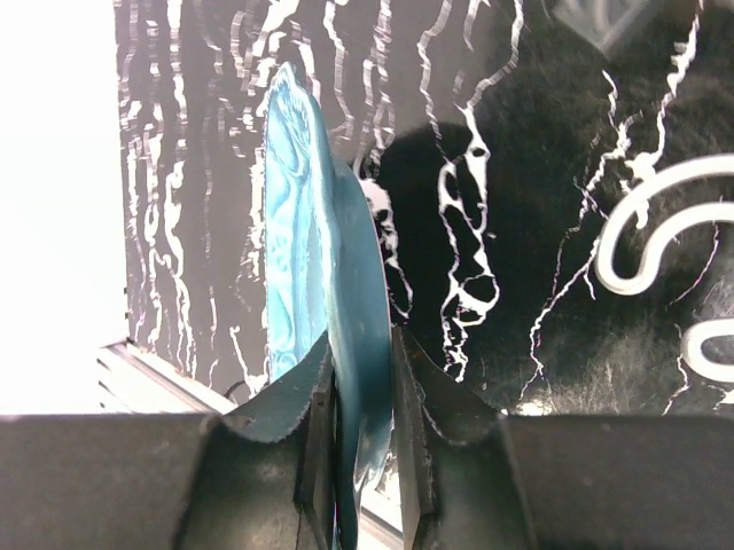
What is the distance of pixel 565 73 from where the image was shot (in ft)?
0.571

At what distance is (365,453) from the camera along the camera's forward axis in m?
0.121

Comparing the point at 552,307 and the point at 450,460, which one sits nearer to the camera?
the point at 450,460

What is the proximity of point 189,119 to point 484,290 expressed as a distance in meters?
0.270

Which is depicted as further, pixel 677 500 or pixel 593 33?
pixel 593 33

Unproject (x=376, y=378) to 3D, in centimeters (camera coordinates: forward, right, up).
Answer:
(12.5, 0.1, -2.7)

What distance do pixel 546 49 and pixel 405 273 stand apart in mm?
118

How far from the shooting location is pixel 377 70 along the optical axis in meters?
0.230

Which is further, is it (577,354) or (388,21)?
(388,21)

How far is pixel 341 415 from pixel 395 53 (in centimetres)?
18.8

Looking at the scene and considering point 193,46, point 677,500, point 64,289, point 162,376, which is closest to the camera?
point 677,500

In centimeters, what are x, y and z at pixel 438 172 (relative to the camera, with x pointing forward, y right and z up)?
(21.5, 3.2, 5.2)

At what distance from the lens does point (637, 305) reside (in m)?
0.169

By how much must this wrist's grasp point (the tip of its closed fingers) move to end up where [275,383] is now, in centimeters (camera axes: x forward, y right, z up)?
(-5.4, -1.9, -0.3)

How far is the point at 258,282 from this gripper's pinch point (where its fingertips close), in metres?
0.186

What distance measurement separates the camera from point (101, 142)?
45.7cm

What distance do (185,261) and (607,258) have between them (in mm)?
323

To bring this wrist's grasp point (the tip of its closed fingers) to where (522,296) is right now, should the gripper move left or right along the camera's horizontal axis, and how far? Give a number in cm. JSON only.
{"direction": "right", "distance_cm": 6.8}

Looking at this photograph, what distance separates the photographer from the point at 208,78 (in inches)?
12.74

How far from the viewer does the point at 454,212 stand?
213 mm

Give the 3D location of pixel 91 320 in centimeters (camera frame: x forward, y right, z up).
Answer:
(53.0, -33.4, -4.8)

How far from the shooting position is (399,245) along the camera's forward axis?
23.6 centimetres

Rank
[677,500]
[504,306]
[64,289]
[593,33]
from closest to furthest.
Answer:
[677,500]
[593,33]
[504,306]
[64,289]

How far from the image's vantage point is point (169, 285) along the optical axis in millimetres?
402

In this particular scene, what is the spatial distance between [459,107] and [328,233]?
116 millimetres

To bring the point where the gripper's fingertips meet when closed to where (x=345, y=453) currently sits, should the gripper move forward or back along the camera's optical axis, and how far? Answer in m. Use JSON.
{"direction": "back", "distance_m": 0.043}
